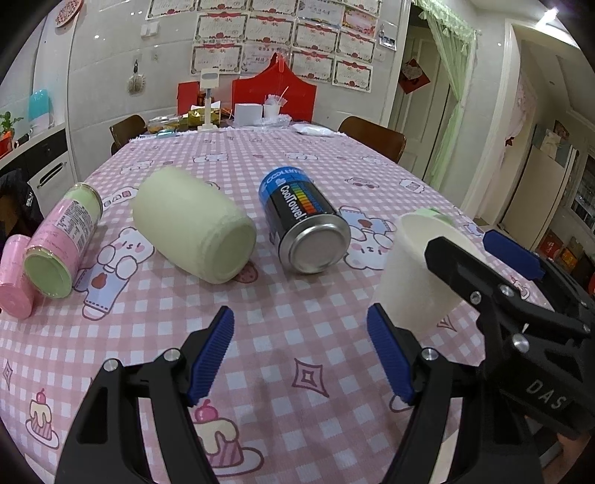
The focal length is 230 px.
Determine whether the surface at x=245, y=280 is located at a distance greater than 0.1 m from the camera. Yep
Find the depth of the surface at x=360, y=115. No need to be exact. About 1.30 m
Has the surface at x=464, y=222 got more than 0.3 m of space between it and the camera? Yep
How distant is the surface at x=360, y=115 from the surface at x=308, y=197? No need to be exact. About 1.45 m
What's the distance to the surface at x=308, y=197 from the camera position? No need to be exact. About 0.19 m
